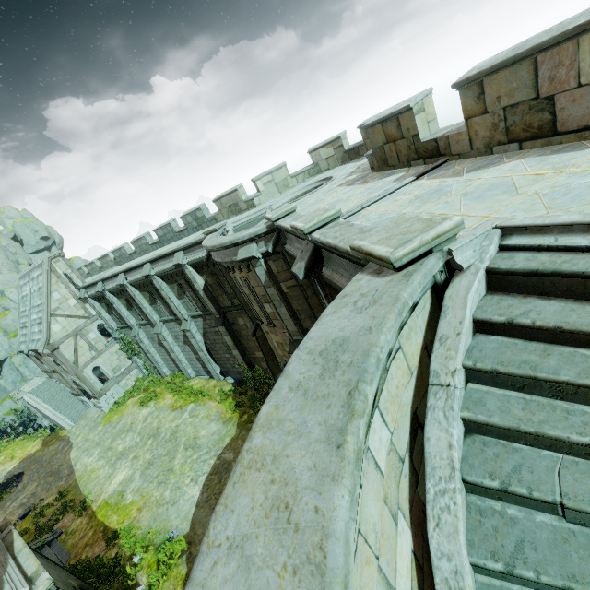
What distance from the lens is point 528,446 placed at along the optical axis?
256cm

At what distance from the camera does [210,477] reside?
1506 centimetres

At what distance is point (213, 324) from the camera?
61.6 feet

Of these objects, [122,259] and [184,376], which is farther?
[122,259]

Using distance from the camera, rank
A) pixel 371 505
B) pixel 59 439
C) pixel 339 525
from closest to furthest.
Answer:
pixel 339 525 → pixel 371 505 → pixel 59 439

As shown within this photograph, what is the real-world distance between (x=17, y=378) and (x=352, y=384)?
46.0m

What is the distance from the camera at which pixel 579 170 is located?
143 inches

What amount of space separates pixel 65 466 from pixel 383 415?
95.0 feet

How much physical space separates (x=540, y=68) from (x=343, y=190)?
567 cm

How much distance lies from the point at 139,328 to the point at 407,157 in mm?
24532

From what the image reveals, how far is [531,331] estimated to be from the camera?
8.86ft

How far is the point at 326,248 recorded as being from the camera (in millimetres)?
5645

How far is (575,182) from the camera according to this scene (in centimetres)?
343

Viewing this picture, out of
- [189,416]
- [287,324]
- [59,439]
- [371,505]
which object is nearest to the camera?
[371,505]

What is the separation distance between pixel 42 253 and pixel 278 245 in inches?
2286

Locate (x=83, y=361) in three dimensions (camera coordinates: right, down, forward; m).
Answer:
(-18.23, 5.76, 25.42)

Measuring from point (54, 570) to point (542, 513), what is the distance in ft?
52.6

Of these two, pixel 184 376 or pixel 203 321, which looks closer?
pixel 203 321

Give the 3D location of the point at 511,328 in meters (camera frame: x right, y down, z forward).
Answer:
(2.07, 0.32, 2.82)

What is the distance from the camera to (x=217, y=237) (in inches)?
500

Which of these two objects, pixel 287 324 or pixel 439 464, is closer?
pixel 439 464

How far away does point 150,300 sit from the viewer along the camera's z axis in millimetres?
21906

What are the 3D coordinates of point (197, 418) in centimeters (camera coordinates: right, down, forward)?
(-641, 817, 1944)
